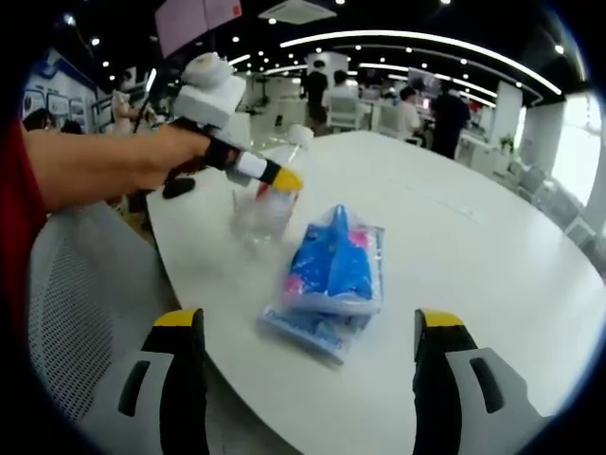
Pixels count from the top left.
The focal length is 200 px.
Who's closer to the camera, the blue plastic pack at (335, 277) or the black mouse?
blue plastic pack
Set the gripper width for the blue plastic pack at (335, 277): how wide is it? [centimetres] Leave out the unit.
10.7
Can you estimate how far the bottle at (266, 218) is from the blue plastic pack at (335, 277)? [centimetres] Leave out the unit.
12.1
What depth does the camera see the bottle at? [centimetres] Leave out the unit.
26.2
